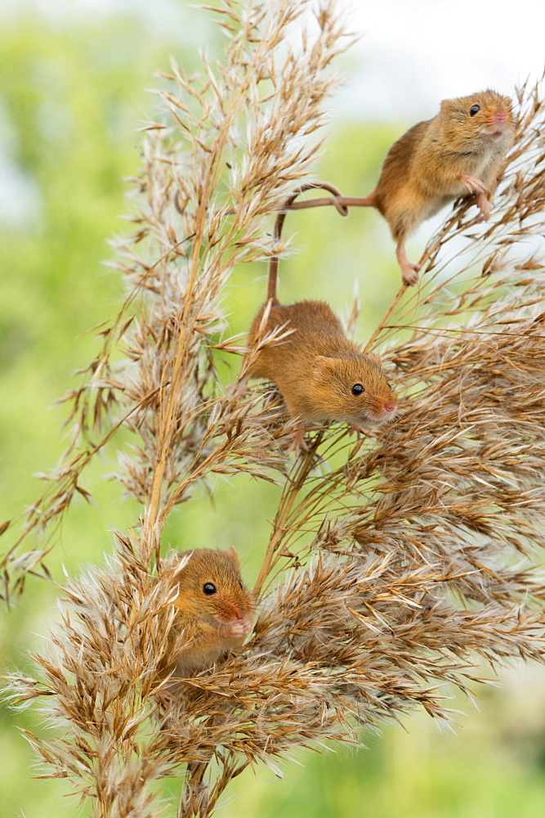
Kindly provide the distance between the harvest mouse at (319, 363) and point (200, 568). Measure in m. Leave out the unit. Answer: 0.076
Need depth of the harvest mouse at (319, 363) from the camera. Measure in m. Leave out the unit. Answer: 0.360
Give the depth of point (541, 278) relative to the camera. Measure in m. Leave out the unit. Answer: 0.340
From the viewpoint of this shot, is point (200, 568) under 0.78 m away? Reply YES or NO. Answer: YES
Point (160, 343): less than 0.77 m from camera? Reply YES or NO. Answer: YES
